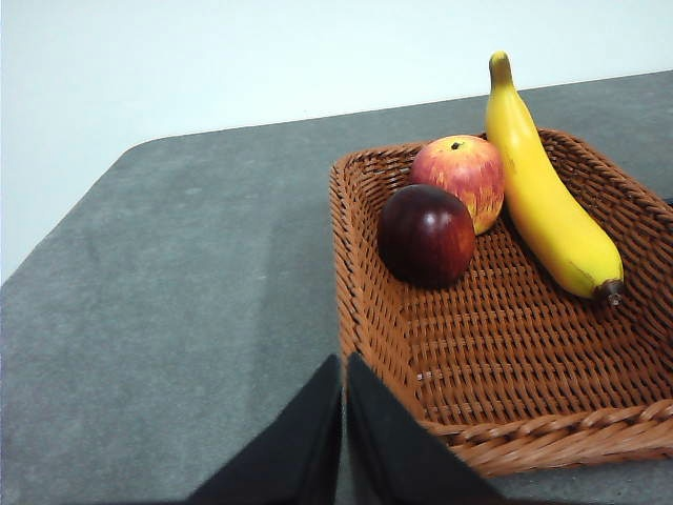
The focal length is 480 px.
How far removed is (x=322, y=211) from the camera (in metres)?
0.449

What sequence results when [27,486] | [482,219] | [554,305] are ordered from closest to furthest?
1. [27,486]
2. [554,305]
3. [482,219]

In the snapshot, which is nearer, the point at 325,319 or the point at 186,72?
the point at 325,319

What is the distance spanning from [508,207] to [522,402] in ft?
0.516

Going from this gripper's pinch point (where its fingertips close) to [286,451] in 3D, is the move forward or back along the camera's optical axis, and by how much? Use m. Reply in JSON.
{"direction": "back", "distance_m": 0.045}

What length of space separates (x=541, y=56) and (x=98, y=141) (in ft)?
2.117

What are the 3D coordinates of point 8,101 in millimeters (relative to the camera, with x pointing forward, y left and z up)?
(651, 457, 207)

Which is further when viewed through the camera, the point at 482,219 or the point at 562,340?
the point at 482,219

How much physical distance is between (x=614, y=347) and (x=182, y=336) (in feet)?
0.862

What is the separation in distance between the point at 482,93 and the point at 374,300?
0.547 metres

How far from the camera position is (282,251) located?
396 millimetres

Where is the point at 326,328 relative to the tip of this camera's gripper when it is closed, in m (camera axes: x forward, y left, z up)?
(0.188, 0.013, -0.020)

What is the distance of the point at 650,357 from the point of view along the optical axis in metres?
0.253

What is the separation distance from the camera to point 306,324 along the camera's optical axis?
317 mm

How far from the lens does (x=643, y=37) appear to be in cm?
68.4

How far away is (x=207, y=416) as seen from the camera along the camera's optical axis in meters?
0.263

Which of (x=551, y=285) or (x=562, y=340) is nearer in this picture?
(x=562, y=340)

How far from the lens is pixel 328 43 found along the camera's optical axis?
0.649 metres

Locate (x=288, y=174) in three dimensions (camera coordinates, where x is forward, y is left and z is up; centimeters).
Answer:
(53.7, 6.3, 8.9)

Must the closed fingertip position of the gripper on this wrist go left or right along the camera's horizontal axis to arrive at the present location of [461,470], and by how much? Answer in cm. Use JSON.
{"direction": "right", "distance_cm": 1.7}

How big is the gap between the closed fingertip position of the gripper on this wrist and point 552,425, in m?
0.096

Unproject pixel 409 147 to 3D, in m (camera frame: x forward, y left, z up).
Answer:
(0.396, -0.054, 0.087)

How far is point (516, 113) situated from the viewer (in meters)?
0.355

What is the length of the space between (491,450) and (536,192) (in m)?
0.208

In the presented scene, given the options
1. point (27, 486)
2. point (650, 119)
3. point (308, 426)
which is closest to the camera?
point (308, 426)

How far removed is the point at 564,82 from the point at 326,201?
0.464m

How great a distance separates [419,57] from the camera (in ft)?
2.195
